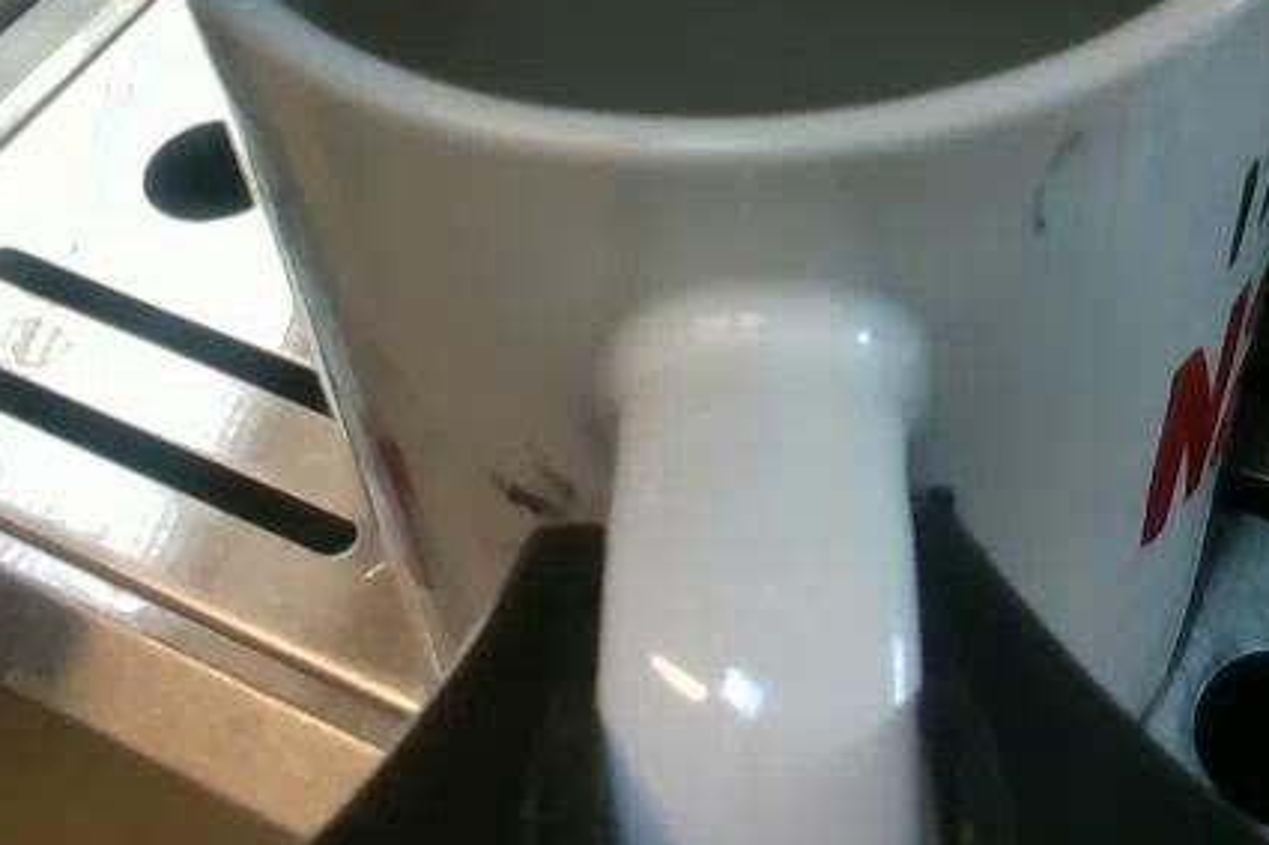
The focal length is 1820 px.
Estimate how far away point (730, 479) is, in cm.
10.0
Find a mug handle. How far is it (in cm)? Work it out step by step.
Pixel: (762, 503)
Opposite edges: (601, 603), (918, 603)
Size in pixels = 918 − 601 = 317 px
Physical size ≈ 1.6 cm
Distance = focal length × physical size ÷ size in pixels = 1820 × 1.6 ÷ 317 = 9.2 cm
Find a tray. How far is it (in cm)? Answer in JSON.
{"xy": [31, 234], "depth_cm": 24.3}
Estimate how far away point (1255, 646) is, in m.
0.195
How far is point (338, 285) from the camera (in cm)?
12.6
